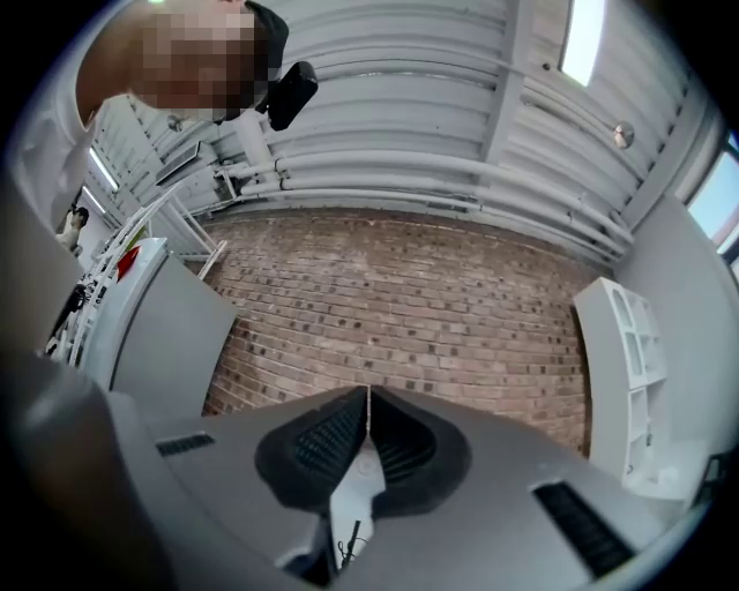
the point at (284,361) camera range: 77.3 cm
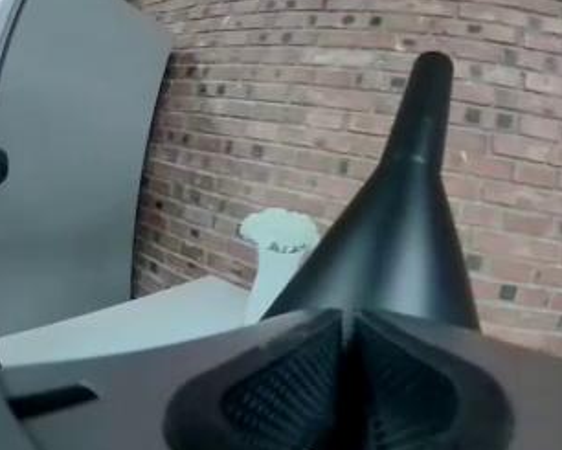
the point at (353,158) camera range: 66.5 cm
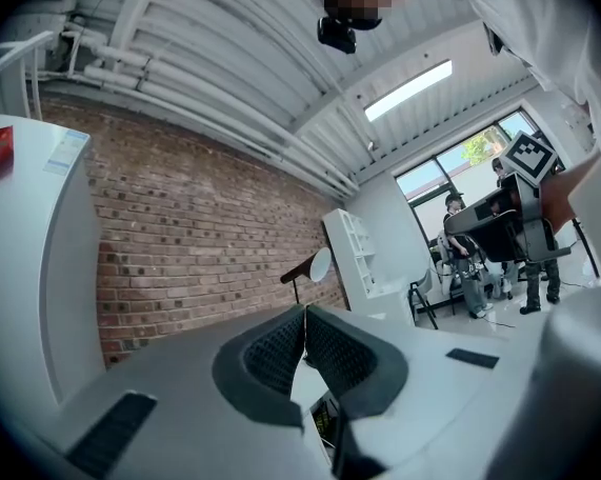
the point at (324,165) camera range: 202.3 cm
